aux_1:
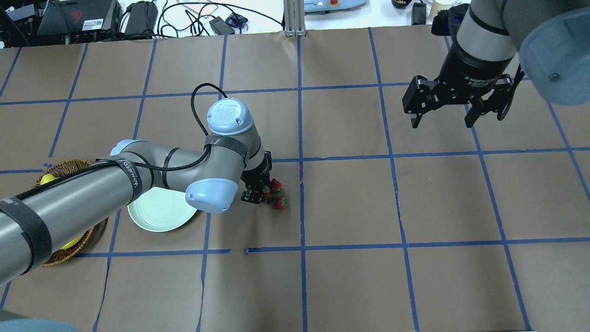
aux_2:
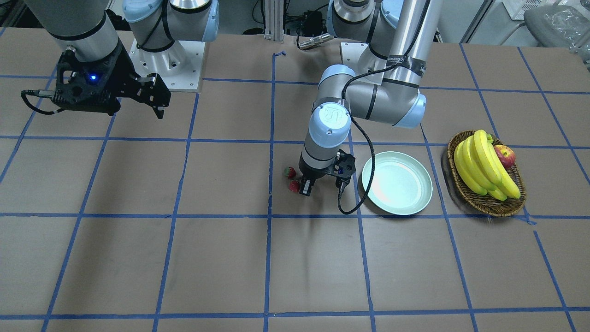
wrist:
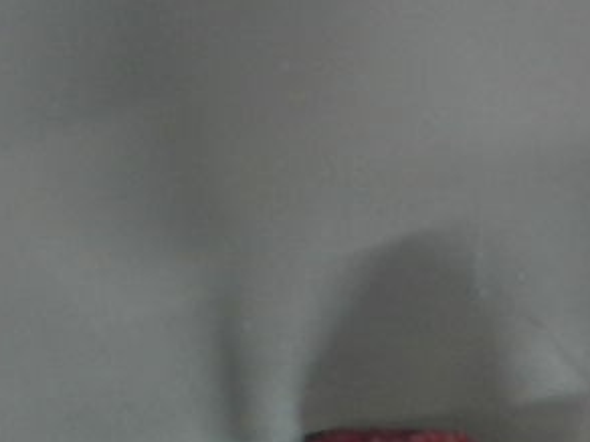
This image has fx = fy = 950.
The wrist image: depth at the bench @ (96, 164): 149 mm
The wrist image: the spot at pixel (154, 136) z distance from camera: 146 mm
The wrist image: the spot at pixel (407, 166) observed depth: 143 mm
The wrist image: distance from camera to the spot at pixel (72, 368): 158 mm
